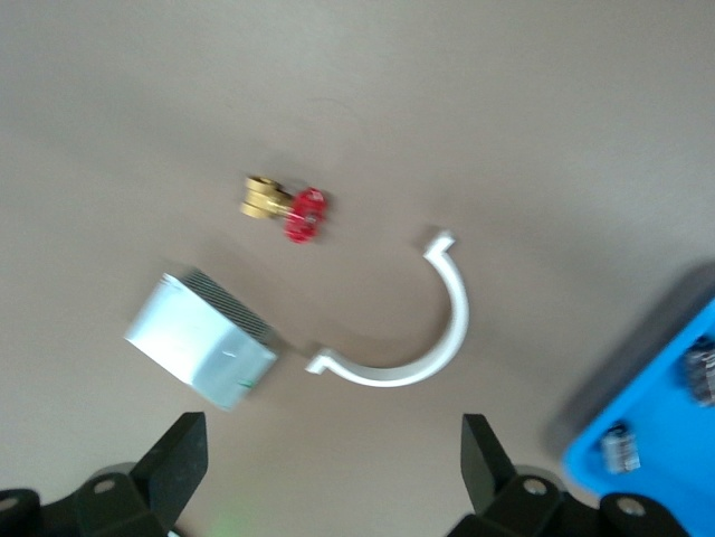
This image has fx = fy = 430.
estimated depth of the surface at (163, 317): 44 cm
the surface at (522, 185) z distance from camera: 38 cm
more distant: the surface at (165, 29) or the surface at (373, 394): the surface at (373, 394)
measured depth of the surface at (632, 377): 43 cm
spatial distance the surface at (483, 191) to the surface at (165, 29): 32 cm
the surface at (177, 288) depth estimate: 42 cm
